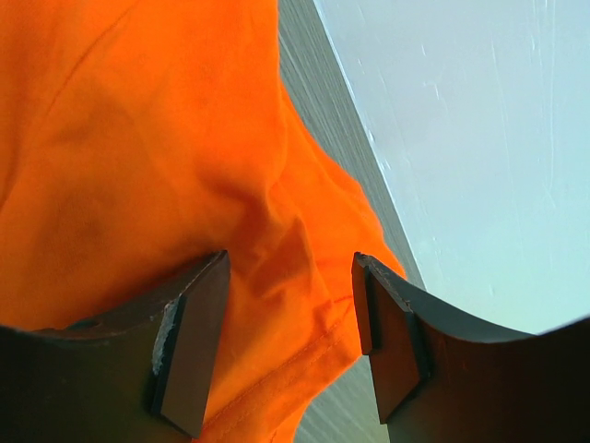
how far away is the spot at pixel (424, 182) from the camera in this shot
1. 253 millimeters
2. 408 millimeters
1.
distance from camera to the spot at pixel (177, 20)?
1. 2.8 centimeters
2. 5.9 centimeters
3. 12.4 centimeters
3.
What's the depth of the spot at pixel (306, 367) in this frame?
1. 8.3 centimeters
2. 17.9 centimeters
2.
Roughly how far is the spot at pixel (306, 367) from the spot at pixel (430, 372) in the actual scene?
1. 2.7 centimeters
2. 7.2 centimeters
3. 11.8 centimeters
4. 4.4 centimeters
3.
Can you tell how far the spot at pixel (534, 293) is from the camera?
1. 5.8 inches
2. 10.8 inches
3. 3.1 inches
2.
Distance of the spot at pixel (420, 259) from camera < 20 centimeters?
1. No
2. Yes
1.
